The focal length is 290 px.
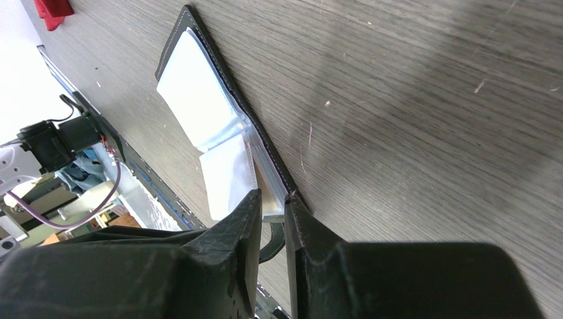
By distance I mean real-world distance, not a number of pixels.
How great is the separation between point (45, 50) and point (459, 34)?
89.8cm

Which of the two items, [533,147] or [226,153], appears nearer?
[533,147]

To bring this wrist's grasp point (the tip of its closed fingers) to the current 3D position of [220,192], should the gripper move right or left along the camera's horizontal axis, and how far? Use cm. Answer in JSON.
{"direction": "left", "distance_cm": 4.1}

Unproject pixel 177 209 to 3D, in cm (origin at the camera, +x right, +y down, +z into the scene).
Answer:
(-16.8, 7.6, 47.9)

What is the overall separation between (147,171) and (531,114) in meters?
0.523

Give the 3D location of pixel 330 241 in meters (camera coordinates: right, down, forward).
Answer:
(0.015, 0.022, 0.082)

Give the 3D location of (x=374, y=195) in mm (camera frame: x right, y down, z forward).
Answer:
(49, 16, 145)

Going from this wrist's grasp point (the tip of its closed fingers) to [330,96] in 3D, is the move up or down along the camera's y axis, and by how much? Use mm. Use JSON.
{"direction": "up", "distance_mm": 49}

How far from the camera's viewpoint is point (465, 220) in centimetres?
11.6

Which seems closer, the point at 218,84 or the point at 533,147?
the point at 533,147

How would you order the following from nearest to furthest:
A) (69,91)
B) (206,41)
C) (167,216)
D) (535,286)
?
1. (535,286)
2. (206,41)
3. (167,216)
4. (69,91)

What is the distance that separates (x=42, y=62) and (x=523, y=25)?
95.9 centimetres

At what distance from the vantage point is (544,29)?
0.074m

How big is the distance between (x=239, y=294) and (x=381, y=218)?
3.97 inches

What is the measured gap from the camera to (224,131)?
201 millimetres

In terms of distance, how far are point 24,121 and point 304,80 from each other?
3.072 ft

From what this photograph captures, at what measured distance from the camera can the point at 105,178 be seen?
990 mm

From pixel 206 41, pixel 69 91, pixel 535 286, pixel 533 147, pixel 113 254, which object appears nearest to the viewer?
pixel 113 254

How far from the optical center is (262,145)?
0.612 feet

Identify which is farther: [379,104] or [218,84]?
[218,84]

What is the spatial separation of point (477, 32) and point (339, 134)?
0.070 m

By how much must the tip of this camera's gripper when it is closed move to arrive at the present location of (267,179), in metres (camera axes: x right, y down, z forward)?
(-0.004, -0.007, 0.046)

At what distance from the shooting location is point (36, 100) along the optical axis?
757 millimetres

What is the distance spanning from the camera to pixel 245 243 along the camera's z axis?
0.084 metres

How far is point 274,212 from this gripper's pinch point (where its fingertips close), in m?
0.062

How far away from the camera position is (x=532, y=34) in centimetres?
7.6

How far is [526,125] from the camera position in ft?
0.283
